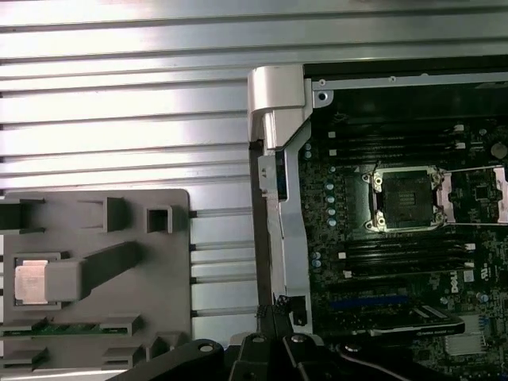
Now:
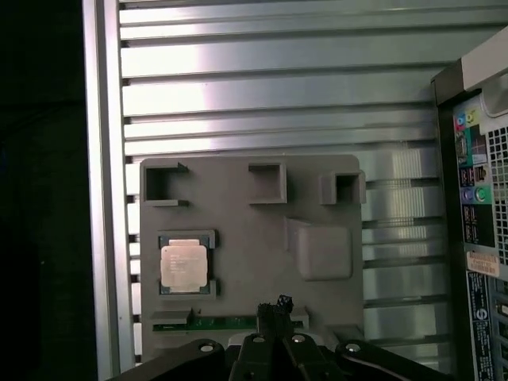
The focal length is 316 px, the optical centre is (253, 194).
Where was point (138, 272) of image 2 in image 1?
[2, 287]
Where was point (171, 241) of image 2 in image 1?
[24, 262]
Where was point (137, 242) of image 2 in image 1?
[3, 262]
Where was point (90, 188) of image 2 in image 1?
out of view
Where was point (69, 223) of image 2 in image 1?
hidden
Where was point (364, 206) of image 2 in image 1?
[193, 232]
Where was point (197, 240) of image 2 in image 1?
[46, 261]
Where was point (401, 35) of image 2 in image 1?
[227, 86]
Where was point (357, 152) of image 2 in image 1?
[188, 186]
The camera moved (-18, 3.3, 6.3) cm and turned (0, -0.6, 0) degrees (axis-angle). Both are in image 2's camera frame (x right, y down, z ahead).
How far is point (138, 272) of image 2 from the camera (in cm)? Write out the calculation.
In image 1: (2, 287)
Lens distortion: small
Corrected for the turn = (2, 287) rotated by (0, 0.6, 0) degrees = (7, 286)
Shift in x = 7 - 138 = -131 px
Pixels from centre = 7 - 253 = -246 px
Depth = (focal length · move right - pixels from centre · move ahead) / shift = (316 · (-18) - (-246) · 6.3) / (-131) = (-5688 - (-1549.8)) / (-131) = -4138.2 / (-131) = 31.6 cm
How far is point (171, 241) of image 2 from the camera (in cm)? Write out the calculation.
In image 1: (24, 262)
Lens distortion: small
Corrected for the turn = (24, 262) rotated by (0, 0.6, 0) degrees = (29, 261)
Shift in x = 29 - 171 = -142 px
Pixels from centre = 29 - 253 = -224 px
Depth = (focal length · move right - pixels from centre · move ahead) / shift = (316 · (-18) - (-224) · 6.3) / (-142) = (-5688 - (-1411.2)) / (-142) = -4276.8 / (-142) = 30.1 cm
